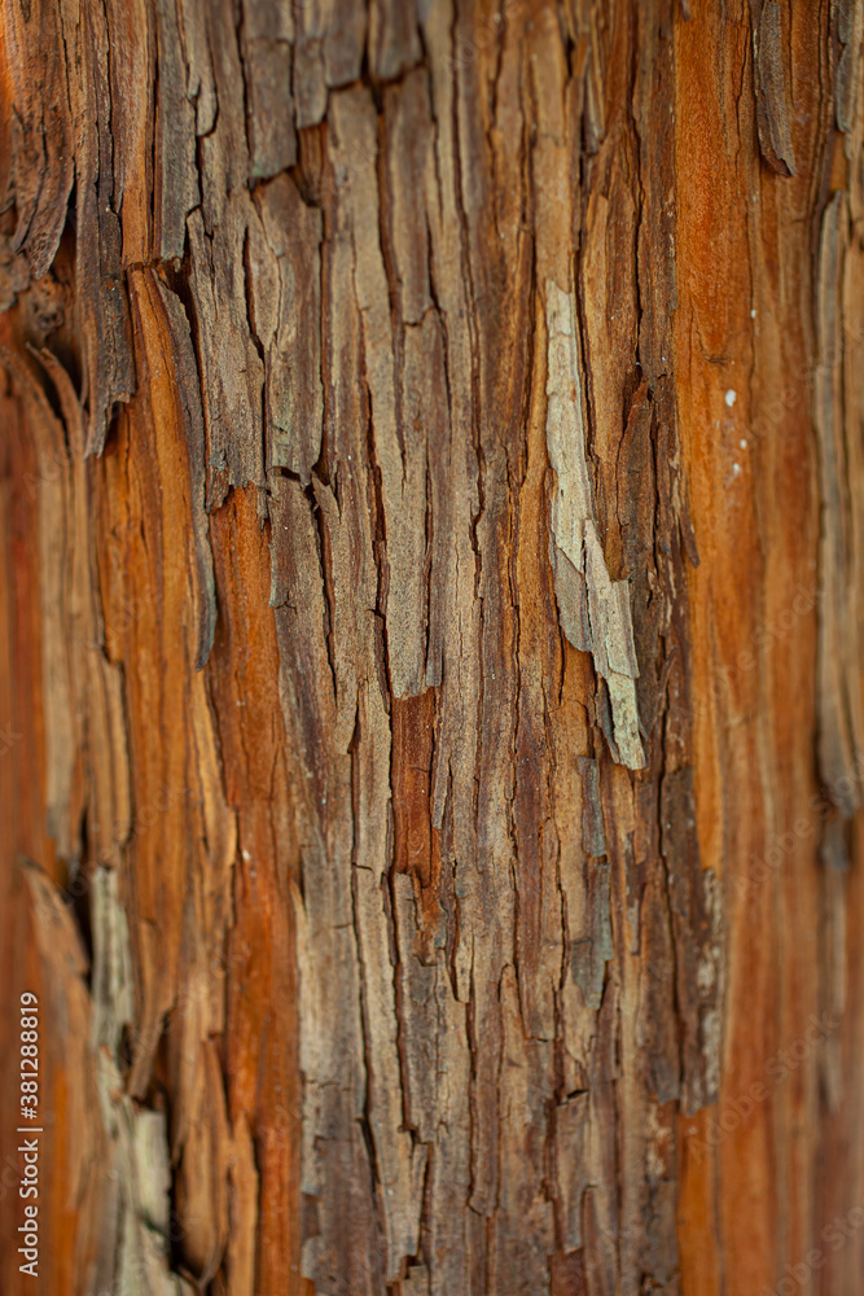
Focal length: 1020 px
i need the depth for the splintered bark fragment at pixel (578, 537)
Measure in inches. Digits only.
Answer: 9.0
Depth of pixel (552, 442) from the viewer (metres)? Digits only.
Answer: 0.225
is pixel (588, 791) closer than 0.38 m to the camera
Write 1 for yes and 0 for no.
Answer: 1
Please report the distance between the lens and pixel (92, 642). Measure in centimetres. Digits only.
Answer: 26.8
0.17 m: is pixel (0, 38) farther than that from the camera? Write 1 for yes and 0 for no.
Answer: 1
